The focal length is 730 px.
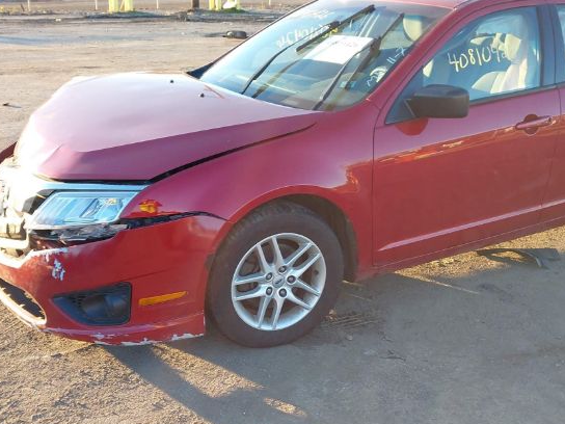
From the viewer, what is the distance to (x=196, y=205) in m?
3.30

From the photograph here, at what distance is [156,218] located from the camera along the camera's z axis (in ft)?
10.7

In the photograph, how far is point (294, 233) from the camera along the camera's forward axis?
143 inches

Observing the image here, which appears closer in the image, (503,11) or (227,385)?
(227,385)

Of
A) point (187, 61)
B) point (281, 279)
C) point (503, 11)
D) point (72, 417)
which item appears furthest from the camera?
point (187, 61)

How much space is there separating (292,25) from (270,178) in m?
1.80

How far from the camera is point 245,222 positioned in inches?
137

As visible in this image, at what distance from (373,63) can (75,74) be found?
951 cm

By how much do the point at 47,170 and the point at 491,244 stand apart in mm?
2654

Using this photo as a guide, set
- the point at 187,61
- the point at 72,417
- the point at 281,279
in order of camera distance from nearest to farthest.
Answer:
the point at 72,417
the point at 281,279
the point at 187,61

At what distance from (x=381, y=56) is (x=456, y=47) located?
434 mm

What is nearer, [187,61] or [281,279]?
[281,279]

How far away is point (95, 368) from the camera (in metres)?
3.51

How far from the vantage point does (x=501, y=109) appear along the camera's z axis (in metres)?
4.23

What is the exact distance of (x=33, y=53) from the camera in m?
15.3

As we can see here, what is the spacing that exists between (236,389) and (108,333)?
0.64m

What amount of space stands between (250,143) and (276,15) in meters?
27.3

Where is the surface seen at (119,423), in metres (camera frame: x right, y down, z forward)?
(-0.70, 0.91, 3.09)

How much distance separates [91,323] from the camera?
330 centimetres

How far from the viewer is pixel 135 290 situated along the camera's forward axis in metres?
3.28

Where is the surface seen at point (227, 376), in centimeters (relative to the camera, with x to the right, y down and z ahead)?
(-26, 79, 348)

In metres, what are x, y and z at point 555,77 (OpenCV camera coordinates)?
(1.67, -0.82, 4.52)

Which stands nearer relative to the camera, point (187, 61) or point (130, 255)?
point (130, 255)
